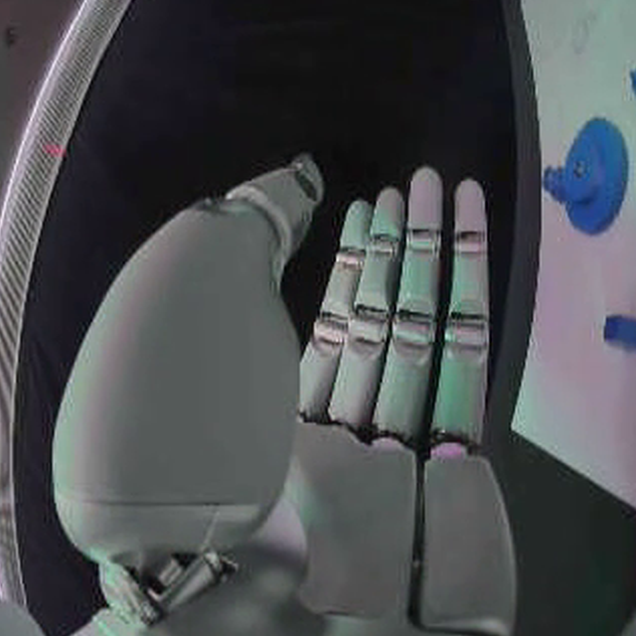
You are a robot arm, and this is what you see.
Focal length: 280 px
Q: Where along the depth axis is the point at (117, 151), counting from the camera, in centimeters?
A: 67.1 cm
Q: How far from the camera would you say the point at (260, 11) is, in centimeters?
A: 56.9 cm
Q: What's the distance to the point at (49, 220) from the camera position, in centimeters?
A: 79.9 cm
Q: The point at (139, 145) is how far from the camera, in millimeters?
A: 640 mm
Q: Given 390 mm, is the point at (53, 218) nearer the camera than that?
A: no
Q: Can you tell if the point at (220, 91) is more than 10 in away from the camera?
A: yes
